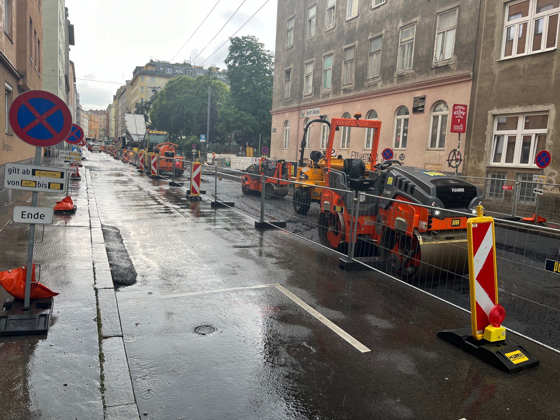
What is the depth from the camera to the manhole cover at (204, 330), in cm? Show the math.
Edge pixels: (195, 331), (214, 327)
Real size across the line of sight ≈ 20.3 cm
Size in pixels = √((214 − 195)² + (331 − 327)²) = 19 px
Focal length ≈ 430 px
Depth = focal length × real size ÷ size in pixels = 430 × 20.3 ÷ 19 = 459.4 cm
